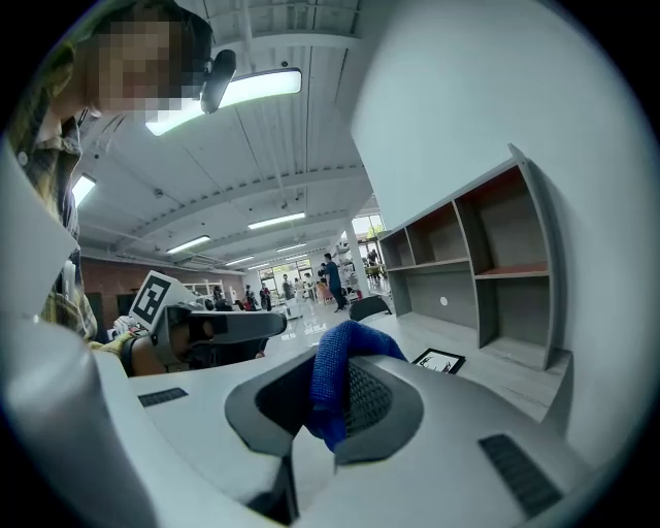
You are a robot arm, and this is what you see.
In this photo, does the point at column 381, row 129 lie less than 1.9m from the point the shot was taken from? yes
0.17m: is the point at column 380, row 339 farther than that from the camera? no
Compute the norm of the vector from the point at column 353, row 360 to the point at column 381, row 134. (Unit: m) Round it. 1.24m
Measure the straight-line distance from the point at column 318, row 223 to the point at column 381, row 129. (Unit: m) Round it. 3.47m
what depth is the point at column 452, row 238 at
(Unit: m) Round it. 0.60m
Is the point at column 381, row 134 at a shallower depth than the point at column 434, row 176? no
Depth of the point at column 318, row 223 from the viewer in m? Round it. 4.20m
